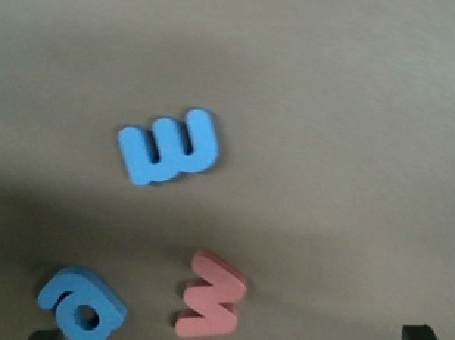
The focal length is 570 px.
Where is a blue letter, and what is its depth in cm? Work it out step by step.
Location: (175, 161)
Opposite edges: (124, 159), (215, 136)
Size in pixels = √((215 - 124)² + (159 - 136)²) = 94 px
True size ≈ 3.7 cm
Distance = focal length · true size / size in pixels = 570 · 3.7 / 94 = 22.4 cm
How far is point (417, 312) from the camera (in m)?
0.24
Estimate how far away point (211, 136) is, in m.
0.22
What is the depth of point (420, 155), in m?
0.23
